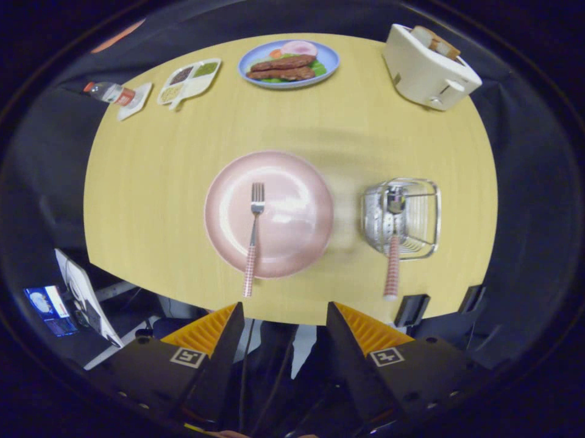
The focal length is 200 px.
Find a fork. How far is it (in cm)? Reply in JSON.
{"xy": [254, 241], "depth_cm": 28.7}
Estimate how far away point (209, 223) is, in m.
0.284
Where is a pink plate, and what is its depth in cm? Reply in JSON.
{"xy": [298, 213], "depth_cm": 28.8}
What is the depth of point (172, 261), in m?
0.322
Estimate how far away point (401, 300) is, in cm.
28.8
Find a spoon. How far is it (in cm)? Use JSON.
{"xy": [393, 256], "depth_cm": 17.8}
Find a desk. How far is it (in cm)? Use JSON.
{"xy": [152, 182], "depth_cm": 31.2}
